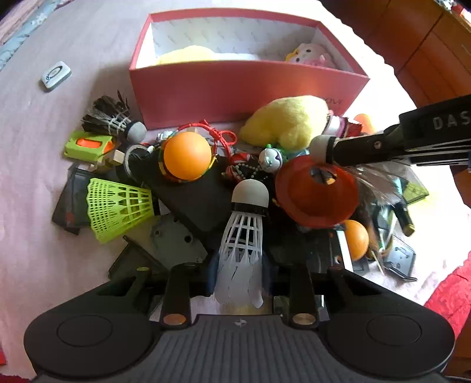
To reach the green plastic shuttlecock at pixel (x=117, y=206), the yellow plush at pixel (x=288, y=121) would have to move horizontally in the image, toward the left.
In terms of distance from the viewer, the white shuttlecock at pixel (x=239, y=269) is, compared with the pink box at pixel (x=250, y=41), closer.
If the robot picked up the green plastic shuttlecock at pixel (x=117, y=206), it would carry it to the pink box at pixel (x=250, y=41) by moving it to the right in the frame.
